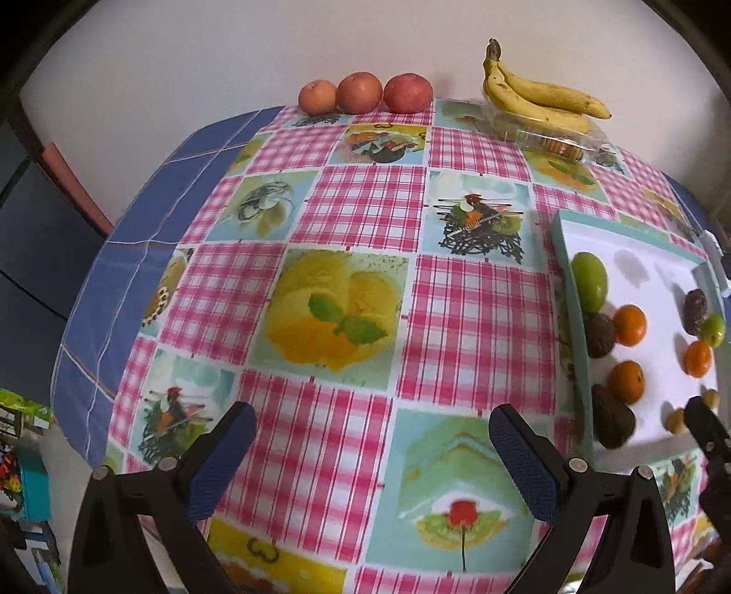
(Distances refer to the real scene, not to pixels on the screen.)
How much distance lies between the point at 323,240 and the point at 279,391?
5.52 inches

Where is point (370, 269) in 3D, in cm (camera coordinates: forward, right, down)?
(23.2, 0.0, -4.4)

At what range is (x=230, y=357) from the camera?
0.701 feet

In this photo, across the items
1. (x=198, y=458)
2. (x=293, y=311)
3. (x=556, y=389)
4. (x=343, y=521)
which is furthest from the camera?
(x=293, y=311)

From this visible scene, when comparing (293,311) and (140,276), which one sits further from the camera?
(140,276)

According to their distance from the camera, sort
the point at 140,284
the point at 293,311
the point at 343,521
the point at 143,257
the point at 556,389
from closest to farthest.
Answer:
1. the point at 343,521
2. the point at 556,389
3. the point at 293,311
4. the point at 140,284
5. the point at 143,257

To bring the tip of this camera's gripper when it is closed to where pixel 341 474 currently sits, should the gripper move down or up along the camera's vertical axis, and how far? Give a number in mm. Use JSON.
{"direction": "down", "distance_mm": 68}

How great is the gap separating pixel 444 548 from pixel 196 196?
492 millimetres

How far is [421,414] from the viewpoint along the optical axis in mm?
180

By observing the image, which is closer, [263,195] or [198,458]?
[198,458]

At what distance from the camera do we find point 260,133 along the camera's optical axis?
37.2 centimetres

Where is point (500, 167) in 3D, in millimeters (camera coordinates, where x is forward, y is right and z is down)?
(266, 152, -180)

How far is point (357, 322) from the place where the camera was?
0.214 meters

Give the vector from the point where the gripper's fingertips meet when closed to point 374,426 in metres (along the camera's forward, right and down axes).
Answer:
(0.049, 0.003, 0.036)

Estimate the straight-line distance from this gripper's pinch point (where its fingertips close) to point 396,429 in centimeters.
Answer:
6.2

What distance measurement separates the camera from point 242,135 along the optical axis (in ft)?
1.295

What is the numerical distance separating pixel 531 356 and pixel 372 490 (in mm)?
149

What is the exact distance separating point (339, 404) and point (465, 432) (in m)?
0.088

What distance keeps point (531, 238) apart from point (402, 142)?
7.89 inches

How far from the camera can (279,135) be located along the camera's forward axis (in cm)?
35.7

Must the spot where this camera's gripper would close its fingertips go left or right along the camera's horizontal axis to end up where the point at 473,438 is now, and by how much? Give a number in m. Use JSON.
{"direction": "right", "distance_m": 0.069}

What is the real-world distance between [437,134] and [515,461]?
15.03 inches

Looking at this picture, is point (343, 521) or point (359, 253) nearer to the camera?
point (343, 521)

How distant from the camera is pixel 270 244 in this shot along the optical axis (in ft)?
0.844

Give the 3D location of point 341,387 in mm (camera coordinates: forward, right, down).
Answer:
(194, -20, 46)

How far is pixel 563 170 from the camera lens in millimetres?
260

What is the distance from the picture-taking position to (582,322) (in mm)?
160
